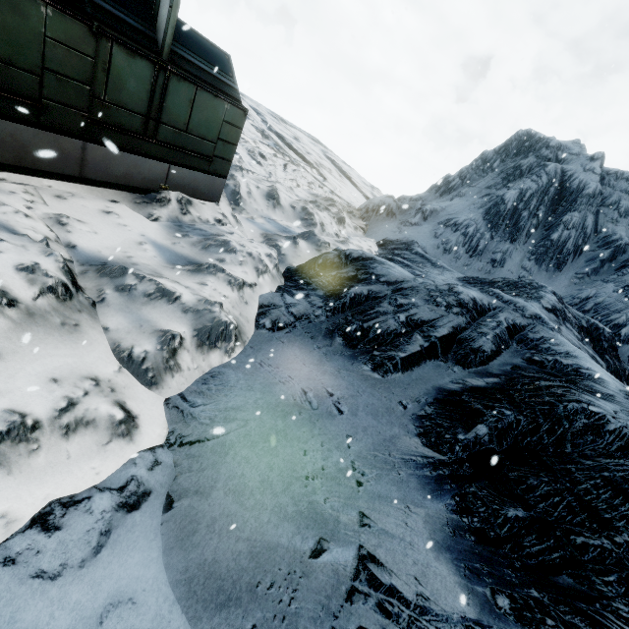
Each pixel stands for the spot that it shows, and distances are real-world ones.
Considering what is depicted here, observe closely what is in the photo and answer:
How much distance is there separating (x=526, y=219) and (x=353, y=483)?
20.0m

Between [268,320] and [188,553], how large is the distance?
395cm

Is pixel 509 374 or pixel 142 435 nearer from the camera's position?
pixel 142 435

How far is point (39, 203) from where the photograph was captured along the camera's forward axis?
18.2 ft

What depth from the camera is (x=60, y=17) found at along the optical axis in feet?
15.8

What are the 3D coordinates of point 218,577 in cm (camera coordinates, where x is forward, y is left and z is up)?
(293, 89, -245)

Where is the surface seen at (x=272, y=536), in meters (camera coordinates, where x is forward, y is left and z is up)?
(3.26, 0.43, -2.30)

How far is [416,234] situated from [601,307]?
1008 cm

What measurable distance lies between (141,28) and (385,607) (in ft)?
31.7

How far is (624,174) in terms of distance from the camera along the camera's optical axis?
19.8 metres

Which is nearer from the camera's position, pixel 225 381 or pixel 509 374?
pixel 225 381

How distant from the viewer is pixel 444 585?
3078mm

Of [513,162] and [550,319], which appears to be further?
[513,162]

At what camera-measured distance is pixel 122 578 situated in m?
2.76

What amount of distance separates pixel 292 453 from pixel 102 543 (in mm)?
2081

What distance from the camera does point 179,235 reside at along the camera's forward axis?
23.1 ft

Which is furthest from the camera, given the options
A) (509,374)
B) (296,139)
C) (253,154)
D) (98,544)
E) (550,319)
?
(296,139)

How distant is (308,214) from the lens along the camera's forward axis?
13758 mm

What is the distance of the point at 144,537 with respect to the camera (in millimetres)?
3062

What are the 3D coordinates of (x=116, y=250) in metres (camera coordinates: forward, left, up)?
(5.66, 3.57, 1.16)

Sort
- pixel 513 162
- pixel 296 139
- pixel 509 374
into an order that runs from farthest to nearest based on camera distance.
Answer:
1. pixel 296 139
2. pixel 513 162
3. pixel 509 374

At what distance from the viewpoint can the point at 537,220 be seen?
723 inches

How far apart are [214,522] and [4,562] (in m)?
1.63
